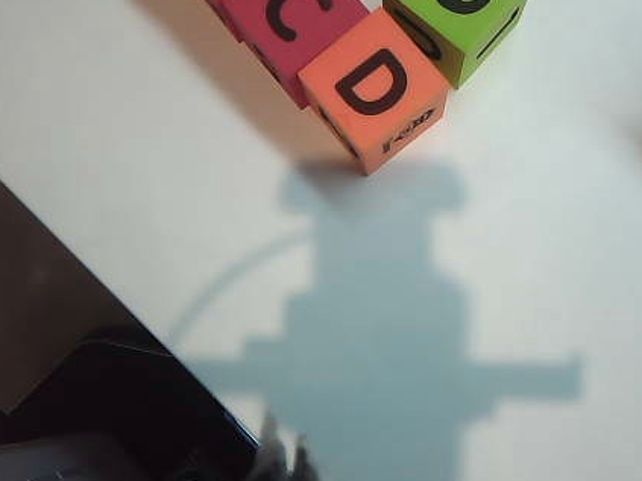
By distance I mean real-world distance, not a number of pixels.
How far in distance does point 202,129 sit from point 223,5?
0.072 meters

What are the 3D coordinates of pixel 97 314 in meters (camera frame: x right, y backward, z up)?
(-0.367, -1.171, -0.121)

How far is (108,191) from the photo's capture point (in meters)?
0.370

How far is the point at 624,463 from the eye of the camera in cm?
33.0

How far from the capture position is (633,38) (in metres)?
0.350

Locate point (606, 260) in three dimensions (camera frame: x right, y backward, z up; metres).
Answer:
(0.142, -0.340, -0.010)

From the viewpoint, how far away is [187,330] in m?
0.358

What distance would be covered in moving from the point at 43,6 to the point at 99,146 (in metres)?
0.088

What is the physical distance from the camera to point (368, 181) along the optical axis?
357 mm

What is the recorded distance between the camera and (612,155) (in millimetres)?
345

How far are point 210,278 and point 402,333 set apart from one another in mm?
102

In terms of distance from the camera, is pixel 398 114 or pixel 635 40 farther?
pixel 635 40

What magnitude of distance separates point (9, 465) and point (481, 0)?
0.632 m

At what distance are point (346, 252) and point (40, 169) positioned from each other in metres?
0.170

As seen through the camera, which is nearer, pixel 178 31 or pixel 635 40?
pixel 635 40

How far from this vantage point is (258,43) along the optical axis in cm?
31.8

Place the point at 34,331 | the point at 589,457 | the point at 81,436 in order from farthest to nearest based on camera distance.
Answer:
the point at 34,331
the point at 81,436
the point at 589,457

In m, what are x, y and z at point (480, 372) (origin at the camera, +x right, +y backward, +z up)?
(0.078, -0.341, -0.065)

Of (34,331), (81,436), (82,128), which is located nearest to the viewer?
(82,128)

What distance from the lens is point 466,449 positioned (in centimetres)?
33.8

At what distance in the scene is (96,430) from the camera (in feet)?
3.227

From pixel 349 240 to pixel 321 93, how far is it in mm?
81
